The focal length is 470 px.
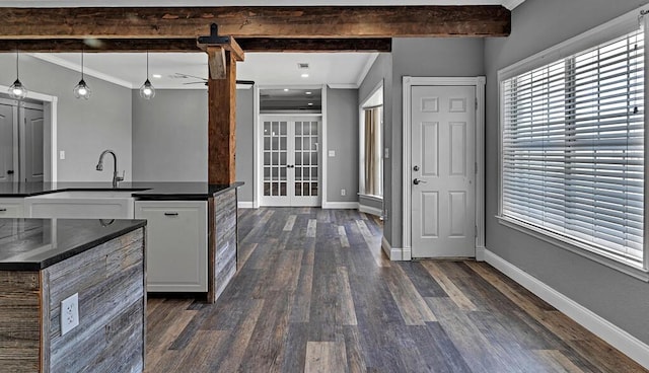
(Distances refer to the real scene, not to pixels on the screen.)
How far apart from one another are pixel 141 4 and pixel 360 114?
5.67 meters

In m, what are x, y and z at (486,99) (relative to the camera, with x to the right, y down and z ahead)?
(1.66, -0.89, 4.80)

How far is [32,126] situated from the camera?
6.80 m

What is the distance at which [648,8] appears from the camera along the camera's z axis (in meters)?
2.41

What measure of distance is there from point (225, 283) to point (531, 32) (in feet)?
10.6

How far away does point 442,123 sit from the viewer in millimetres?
4887

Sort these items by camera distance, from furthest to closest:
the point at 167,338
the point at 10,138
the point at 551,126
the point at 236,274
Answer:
the point at 10,138
the point at 236,274
the point at 551,126
the point at 167,338

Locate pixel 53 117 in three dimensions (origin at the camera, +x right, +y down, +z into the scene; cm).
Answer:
(-405, -104, 696)

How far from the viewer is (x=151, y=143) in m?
9.63

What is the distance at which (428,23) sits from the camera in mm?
4160

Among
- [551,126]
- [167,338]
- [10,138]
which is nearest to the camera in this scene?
[167,338]

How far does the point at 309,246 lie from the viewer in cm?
567

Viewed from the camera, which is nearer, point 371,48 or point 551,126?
point 551,126

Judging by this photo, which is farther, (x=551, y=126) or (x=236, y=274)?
(x=236, y=274)

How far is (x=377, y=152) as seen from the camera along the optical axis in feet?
29.1

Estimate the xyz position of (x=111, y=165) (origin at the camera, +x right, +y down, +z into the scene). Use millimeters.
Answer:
(-4098, -399, 8953)

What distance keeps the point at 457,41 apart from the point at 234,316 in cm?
353

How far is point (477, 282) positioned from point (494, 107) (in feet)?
5.64

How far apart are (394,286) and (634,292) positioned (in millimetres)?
1788

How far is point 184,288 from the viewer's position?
11.6 feet

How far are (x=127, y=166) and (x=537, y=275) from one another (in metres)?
8.27

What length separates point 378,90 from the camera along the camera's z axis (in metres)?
7.32

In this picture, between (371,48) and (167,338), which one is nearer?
(167,338)
